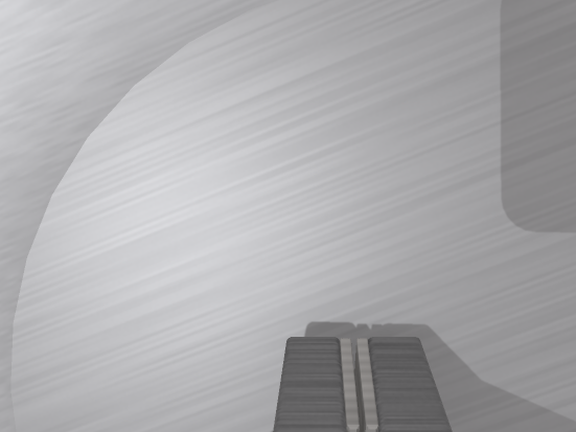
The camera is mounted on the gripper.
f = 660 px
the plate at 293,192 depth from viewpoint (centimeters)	12
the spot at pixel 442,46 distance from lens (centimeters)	12
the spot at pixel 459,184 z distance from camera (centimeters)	12
